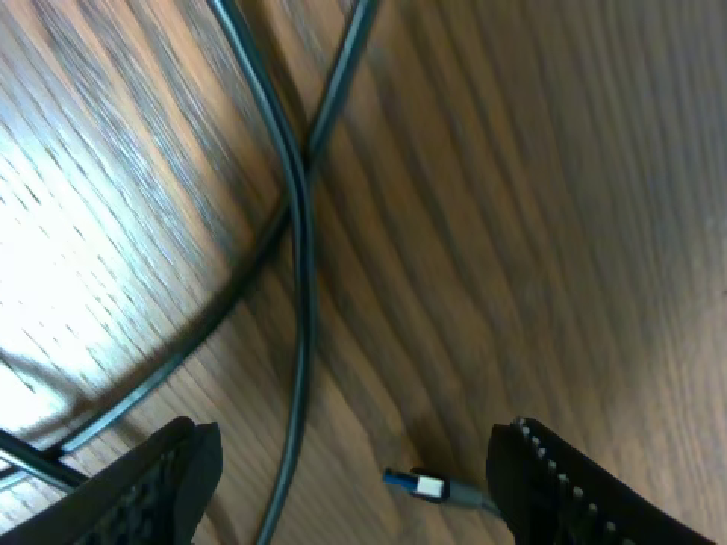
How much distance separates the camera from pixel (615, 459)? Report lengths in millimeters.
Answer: 172
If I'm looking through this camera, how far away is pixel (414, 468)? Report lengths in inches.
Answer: 5.8
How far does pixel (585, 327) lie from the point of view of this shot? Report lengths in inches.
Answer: 5.8
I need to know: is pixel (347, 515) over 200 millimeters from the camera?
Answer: No.
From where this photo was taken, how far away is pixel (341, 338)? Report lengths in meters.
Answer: 0.126
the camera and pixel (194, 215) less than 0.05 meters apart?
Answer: No.
